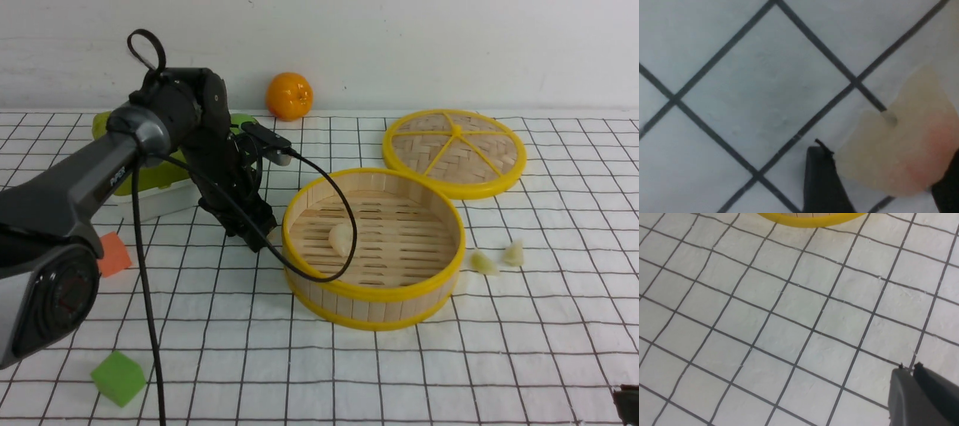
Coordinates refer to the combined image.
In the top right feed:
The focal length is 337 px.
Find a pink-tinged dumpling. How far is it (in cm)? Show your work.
Position in the image: (900, 157)
Edges: (858, 181), (952, 105)
Size in the image = sqrt((952 - 858)^2 + (181 - 105)^2) = 121 px
True size ≈ 4.4 cm
Distance from the camera = focal length * true size / size in the image = 337 * 4.4 / 121 = 12.3 cm
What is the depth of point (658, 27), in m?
0.119
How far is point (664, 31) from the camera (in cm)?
11.9
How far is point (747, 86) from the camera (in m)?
0.122
